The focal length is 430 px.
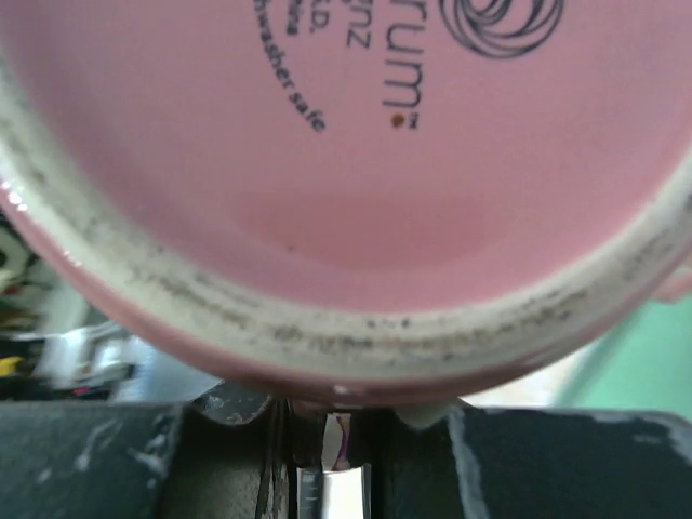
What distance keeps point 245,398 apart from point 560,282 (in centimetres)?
5.5

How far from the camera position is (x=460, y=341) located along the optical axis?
55 mm

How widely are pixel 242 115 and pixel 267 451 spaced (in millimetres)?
41

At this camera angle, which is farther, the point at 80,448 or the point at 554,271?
the point at 554,271

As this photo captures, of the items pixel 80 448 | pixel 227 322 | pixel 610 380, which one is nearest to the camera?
pixel 80 448

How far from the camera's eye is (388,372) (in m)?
0.054

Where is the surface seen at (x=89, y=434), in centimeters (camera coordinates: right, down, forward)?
(-2.0, 1.3, 3.3)

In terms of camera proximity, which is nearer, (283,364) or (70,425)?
(70,425)

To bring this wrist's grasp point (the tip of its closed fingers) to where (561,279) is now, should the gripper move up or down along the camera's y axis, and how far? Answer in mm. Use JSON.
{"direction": "up", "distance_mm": 18}

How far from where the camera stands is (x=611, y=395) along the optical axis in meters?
0.315

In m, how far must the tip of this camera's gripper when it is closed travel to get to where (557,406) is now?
0.270

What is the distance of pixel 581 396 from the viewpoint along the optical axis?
327mm

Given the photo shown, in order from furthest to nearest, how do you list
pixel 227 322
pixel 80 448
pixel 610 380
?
pixel 610 380, pixel 227 322, pixel 80 448

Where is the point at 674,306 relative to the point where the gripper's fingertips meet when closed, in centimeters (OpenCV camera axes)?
(24.8, 1.2, 16.3)

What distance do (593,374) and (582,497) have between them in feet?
1.158

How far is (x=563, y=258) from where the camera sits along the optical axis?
0.057 metres

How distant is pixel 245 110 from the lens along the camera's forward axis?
55 millimetres

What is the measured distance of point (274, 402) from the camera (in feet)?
0.241

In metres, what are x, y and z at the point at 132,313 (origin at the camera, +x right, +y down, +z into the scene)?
(-0.027, 0.006, 0.053)

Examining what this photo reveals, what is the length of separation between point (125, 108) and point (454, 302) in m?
0.050

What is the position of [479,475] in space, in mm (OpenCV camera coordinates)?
(10, 16, 31)

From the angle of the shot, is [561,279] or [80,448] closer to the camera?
[80,448]

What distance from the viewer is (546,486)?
3.1cm

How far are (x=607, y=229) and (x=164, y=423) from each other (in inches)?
2.30

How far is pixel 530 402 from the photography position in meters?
0.353

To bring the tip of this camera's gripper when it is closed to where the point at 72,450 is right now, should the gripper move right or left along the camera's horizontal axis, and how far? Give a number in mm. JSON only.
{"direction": "left", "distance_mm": 17}
